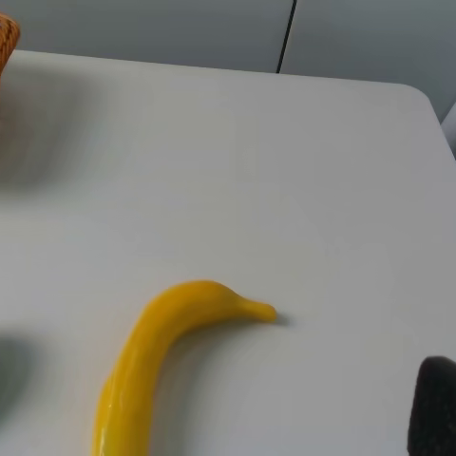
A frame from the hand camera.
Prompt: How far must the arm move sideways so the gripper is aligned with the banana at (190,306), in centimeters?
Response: The side-to-side move that centers the gripper on the banana at (190,306) is 1.9 cm right.

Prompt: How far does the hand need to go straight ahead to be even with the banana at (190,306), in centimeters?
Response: The remaining forward travel before the fingers are even with the banana at (190,306) is 25.5 cm.

